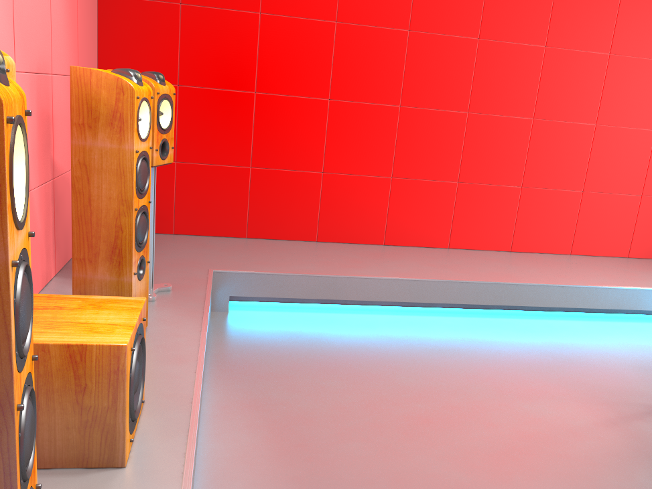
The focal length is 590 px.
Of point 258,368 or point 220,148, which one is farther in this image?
point 220,148

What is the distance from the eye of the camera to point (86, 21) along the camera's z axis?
3429mm

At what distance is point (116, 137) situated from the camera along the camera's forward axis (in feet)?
6.98

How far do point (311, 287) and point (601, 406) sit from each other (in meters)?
1.64

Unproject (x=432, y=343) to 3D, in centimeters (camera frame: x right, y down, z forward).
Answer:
(59, 55, 329)

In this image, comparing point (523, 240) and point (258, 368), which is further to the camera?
point (523, 240)

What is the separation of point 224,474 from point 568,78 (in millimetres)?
3633

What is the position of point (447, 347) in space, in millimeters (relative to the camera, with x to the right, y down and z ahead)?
(669, 564, 3256)

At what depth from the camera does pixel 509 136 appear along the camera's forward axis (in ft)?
14.1

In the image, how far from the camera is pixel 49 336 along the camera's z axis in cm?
153

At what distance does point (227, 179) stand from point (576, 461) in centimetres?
274

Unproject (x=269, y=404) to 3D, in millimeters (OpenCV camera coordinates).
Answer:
(-235, 671, 2488)

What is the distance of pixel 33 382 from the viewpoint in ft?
3.34

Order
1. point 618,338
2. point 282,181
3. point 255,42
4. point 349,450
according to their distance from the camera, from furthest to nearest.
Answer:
point 282,181
point 255,42
point 618,338
point 349,450

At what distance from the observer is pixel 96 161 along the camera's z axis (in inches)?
84.6

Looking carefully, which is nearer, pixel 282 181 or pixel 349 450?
pixel 349 450

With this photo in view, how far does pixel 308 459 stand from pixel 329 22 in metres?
2.85

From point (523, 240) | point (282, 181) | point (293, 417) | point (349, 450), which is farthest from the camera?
point (523, 240)

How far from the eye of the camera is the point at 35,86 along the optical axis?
2599 mm

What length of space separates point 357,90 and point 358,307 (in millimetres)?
1482

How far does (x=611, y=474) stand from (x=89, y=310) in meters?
1.94

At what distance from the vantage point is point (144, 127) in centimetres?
226

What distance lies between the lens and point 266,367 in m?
2.82
